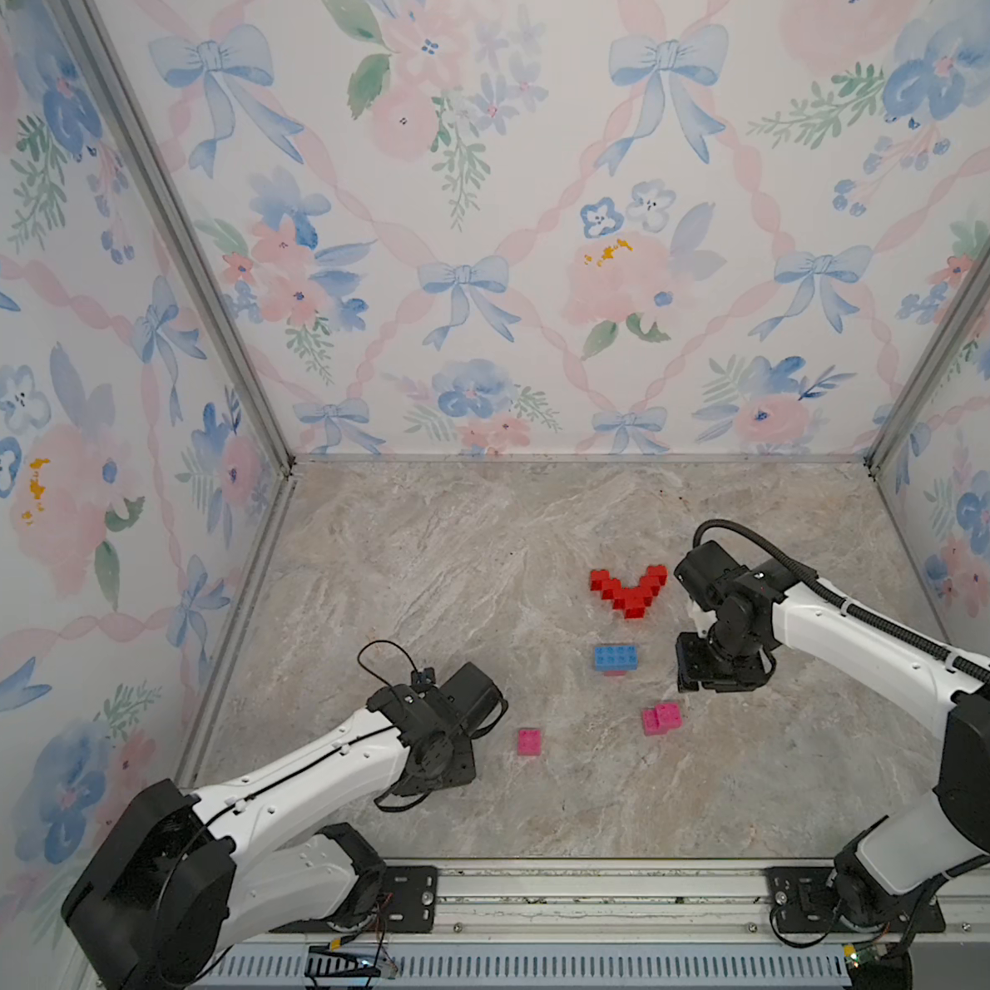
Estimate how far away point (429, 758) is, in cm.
60.3
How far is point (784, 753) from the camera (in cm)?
87.6
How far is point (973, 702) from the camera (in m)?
0.455
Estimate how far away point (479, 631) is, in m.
0.997
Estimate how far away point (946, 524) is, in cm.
106.7
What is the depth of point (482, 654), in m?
0.970
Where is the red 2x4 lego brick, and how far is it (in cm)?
(625, 596), 100.9 cm
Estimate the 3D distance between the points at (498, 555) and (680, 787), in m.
0.472
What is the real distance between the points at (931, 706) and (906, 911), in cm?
44.2
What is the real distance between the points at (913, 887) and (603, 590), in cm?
54.2
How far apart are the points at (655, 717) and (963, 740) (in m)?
0.469
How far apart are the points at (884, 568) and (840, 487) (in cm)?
19.2
